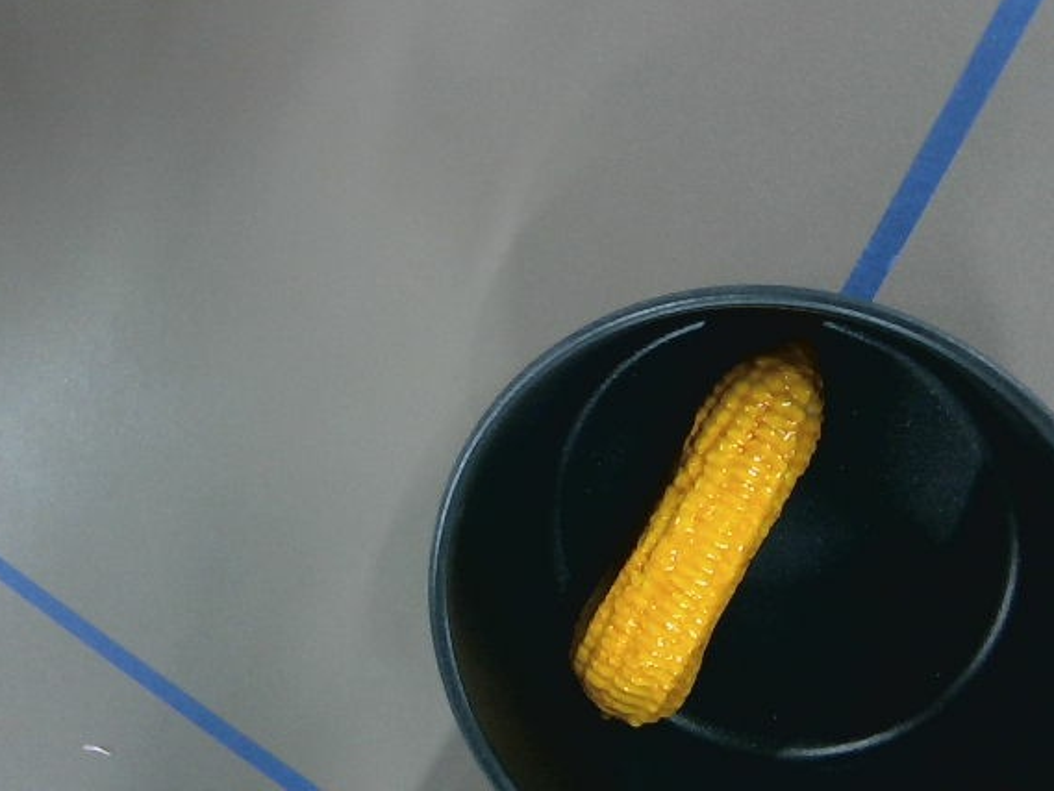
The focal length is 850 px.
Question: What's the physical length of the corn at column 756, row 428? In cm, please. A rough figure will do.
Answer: 13 cm or so.

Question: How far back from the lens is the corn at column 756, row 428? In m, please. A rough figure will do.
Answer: That's 0.25 m.

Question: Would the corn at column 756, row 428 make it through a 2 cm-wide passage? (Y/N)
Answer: N.

